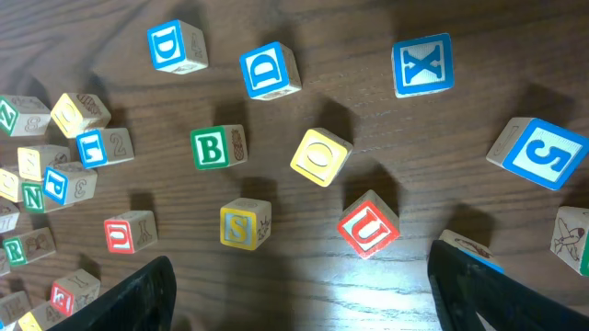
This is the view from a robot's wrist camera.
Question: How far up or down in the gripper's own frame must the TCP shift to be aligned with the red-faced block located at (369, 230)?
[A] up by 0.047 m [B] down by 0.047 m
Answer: [B] down by 0.047 m

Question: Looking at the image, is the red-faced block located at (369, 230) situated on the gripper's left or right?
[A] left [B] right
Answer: [B] right

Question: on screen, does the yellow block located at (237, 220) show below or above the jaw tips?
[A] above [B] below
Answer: [A] above

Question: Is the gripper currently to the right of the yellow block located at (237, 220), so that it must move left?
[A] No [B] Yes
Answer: [B] Yes

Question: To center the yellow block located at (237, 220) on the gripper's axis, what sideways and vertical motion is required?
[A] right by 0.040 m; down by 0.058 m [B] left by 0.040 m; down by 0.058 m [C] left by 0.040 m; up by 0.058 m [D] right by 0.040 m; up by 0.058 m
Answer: [B] left by 0.040 m; down by 0.058 m

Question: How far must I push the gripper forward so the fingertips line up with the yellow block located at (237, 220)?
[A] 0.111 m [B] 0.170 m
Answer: [A] 0.111 m

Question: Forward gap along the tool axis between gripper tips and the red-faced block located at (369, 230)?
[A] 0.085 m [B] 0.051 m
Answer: [A] 0.085 m

